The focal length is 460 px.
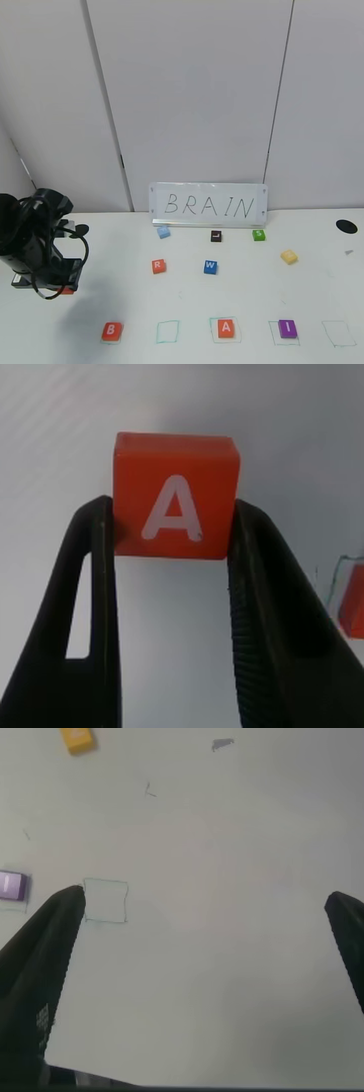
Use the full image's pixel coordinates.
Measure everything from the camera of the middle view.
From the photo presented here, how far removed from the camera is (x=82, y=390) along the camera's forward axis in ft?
0.529

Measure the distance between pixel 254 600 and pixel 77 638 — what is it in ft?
0.477

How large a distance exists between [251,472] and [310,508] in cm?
3.0

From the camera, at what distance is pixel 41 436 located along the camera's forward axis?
0.168 meters

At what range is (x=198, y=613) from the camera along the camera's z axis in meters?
0.214

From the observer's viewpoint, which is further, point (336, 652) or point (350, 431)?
point (350, 431)

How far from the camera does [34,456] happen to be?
0.172 m

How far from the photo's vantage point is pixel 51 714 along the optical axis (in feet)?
0.227

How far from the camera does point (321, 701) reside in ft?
0.240

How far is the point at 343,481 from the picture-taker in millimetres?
185

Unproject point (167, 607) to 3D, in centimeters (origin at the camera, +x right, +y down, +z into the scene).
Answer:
(-0.7, 2.8, 21.1)

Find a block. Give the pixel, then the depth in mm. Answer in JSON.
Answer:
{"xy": [175, 495], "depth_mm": 112}

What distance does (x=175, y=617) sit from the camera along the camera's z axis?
214mm

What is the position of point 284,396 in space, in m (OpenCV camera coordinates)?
(0.036, -0.054, 0.167)

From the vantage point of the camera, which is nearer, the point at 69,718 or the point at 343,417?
the point at 69,718

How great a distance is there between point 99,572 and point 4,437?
99mm

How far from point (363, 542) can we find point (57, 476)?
0.129m

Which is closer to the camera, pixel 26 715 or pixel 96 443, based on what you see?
pixel 26 715
